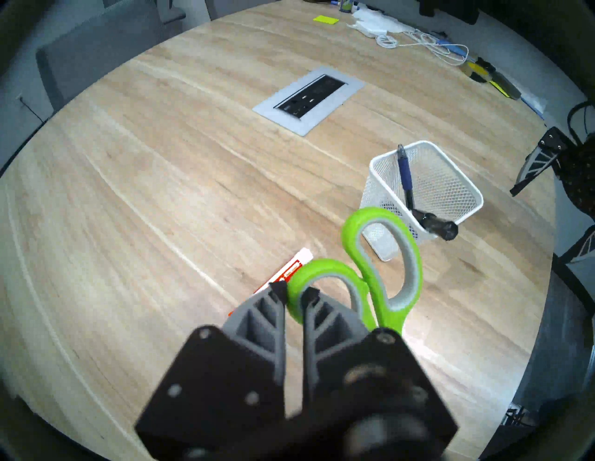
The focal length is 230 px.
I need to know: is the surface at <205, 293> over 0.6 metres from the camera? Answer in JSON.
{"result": false}
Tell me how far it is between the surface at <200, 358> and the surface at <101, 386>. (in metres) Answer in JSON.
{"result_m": 0.27}
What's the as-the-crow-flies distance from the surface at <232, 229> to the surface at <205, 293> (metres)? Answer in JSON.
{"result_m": 0.09}
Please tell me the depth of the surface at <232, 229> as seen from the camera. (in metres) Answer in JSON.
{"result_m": 0.30}
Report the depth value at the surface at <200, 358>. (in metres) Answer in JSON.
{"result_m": 0.06}
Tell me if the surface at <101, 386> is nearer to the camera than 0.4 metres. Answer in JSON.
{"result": true}
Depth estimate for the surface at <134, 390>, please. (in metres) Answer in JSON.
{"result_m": 0.20}
